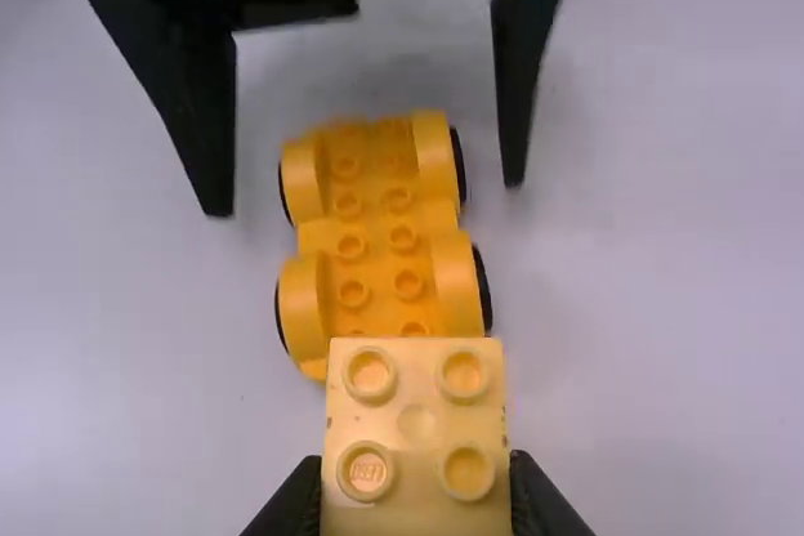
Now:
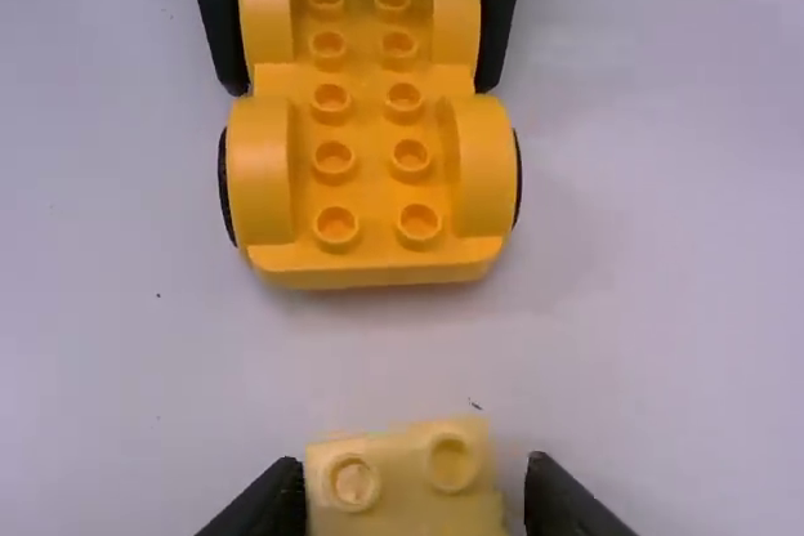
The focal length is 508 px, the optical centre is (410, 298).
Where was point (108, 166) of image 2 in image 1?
[206, 287]
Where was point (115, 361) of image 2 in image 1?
[211, 434]
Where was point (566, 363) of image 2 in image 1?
[539, 438]
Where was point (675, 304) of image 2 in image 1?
[635, 387]
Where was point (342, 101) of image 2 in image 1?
[357, 247]
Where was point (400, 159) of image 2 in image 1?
[399, 286]
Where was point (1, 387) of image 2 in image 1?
[140, 451]
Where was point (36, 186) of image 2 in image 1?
[160, 303]
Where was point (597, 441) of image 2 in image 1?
hidden
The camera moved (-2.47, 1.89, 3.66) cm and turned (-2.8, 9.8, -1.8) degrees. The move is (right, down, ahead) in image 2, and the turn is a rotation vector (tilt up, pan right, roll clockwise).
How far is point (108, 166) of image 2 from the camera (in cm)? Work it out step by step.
In image 1: (206, 287)
Lens distortion: small
Corrected for the turn = (206, 287) rotated by (2.8, -9.8, 1.8) degrees = (97, 251)
Parallax in y = 251 - 166 = 85 px
Pixels from centre = 251 - 298 = -47 px
Depth = (focal length × move down - pixels from centre × move ahead) / parallax = (508 × 1.89 - (-47) × 3.66) / 85 = (960.12 - (-172.02)) / 85 = 1132.14 / 85 = 13.3 cm
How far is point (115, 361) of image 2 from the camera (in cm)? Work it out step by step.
In image 1: (211, 434)
Lens distortion: small
Corrected for the turn = (211, 434) rotated by (2.8, -9.8, 1.8) degrees = (101, 410)
Parallax in y = 410 - 361 = 49 px
Pixels from centre = 410 - 298 = 112 px
Depth = (focal length × move down - pixels from centre × move ahead) / parallax = (508 × 1.89 - 112 × 3.66) / 49 = (960.12 - 409.92) / 49 = 550.2 / 49 = 11.2 cm
